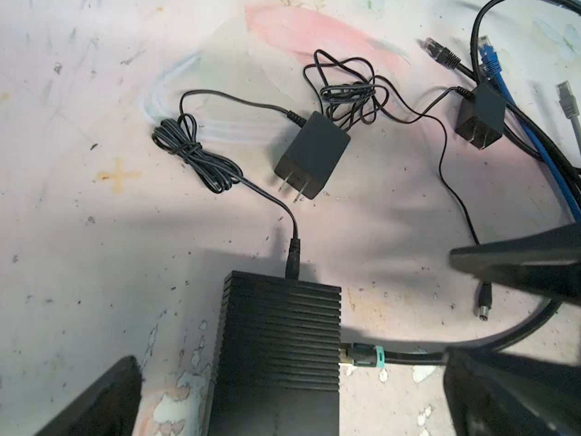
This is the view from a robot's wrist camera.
Query: Should the gripper move to the right or to the left in order to pull away from the black adapter at <312, 155>?
Options: right | left
Result: left
Query: In the image, to move the plug at <357, 354> to the black adapter at <312, 155>, is the direction down or up?
Options: up | down
Result: up
Query: Seen in this image, does the gripper lie right or left of the plug at <357, 354>?
Options: left | right
Result: left
